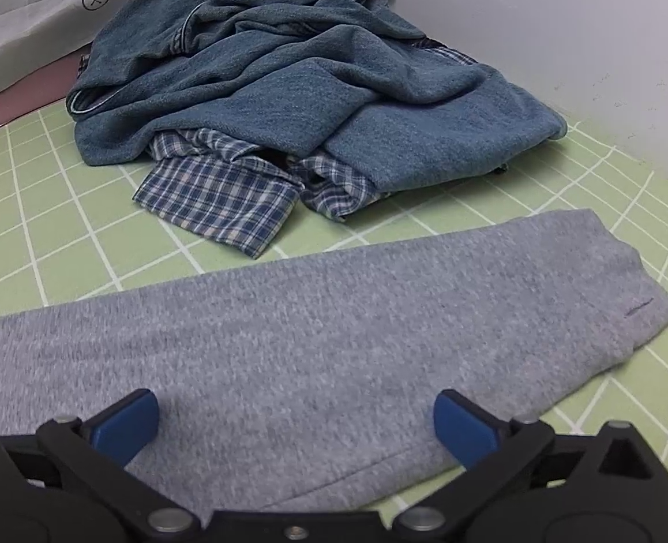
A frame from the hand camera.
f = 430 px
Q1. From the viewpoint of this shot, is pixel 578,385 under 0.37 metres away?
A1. yes

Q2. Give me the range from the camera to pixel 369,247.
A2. 0.208 metres or so.

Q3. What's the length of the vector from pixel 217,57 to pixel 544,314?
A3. Looks like 0.259 metres.

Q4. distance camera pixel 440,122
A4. It's 0.273 metres away.

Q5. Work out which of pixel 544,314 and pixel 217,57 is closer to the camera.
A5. Pretty sure it's pixel 544,314.

